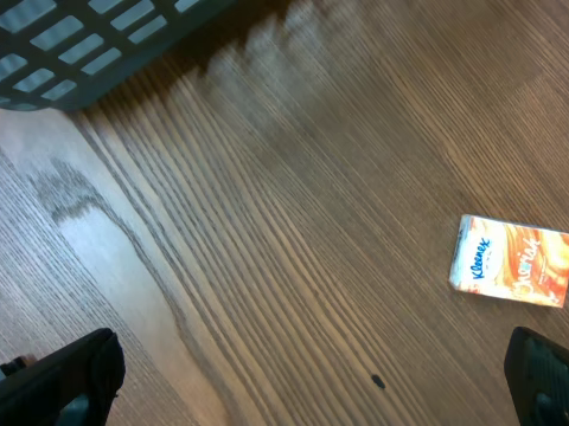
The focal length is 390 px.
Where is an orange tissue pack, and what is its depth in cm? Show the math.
Pixel: (512, 258)
Edges: (506, 299), (519, 225)
Apparent span = √((519 − 506)² + (299 − 225)²) = 75 px
Physical span ≈ 5.0 cm
Depth = focal length × physical span ÷ apparent span = 390 × 5.0 ÷ 75 = 26.0 cm
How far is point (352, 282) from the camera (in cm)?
28.9
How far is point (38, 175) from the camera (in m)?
0.298
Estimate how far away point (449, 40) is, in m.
0.290
